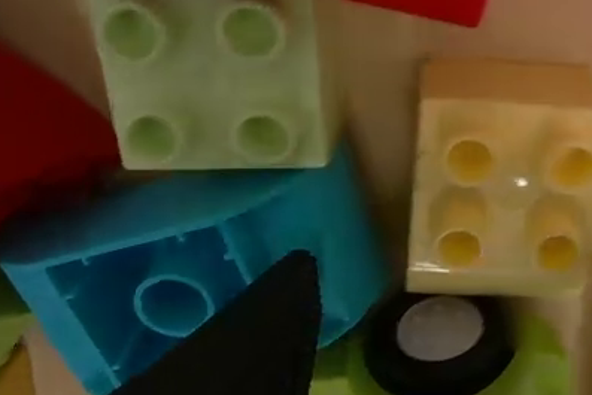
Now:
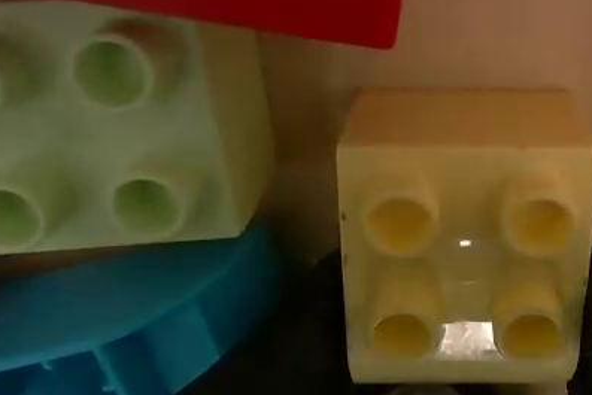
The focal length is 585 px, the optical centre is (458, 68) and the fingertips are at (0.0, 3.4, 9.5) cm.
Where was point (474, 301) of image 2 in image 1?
[512, 226]
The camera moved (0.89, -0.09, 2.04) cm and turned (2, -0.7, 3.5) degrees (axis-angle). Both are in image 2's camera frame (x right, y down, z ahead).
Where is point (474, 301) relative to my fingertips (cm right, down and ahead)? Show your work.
In image 1: (512, 226)
Lens distortion: small
With the camera's turn undone = (512, 226) rotated by (-2, 0.7, -3.5) degrees = (530, 244)
Disparity in y = 244 − 301 = -57 px
Pixels from centre = 244 − 68 = 176 px
Depth = (focal length × move down − pixels from centre × move ahead) / disparity = (585 × (-0.09) − 176 × 2.04) / (-57) = (-52.65 − 359.04) / (-57) = -411.69 / (-57) = 7.2 cm
Right of the camera = (x − centre x) × depth / focal length = (474 − 458) × 7.2 / 585 = 0.2 cm
Down from the camera = (y − centre y) × depth / focal length = (301 − 68) × 7.2 / 585 = 2.9 cm
From the fingertips = (right, down, depth) − fingertips = (0.2, 2.9, 7.2) − (0.0, 3.4, 9.5) = (0.2, -0.5, -2.3) cm
Would the fingertips close on that exact spot? maybe
